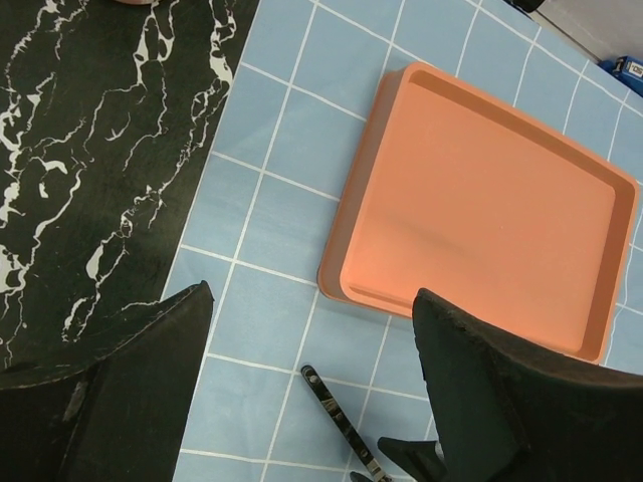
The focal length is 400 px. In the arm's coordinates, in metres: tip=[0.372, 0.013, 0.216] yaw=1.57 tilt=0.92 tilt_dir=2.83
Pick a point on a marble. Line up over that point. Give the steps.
Marble: pixel (115, 89)
Going straight down, the gripper lands at: (228, 263)
Offset right in the picture: about -0.088 m
Offset up in the picture: about 0.137 m
Picture right, in the arm's axes = (cos(yaw), sin(yaw)) = (cos(1.57), sin(1.57)) = (0.001, 1.000)
Picture up, in the arm's axes = (-sin(yaw), cos(yaw)) = (-1.000, 0.001)
Move = offset right * picture right + offset up * picture up = -0.088 * (0.001, 1.000) + 0.137 * (-1.000, 0.001) = (-0.137, -0.088) m
New position = tip + move = (0.372, 0.013) + (-0.137, -0.088) = (0.235, -0.075) m
Distance to move = sqrt((-0.137)^2 + (-0.088)^2) = 0.163 m
Lined up before moving (within 0.02 m)? 0.163 >= 0.02, so no
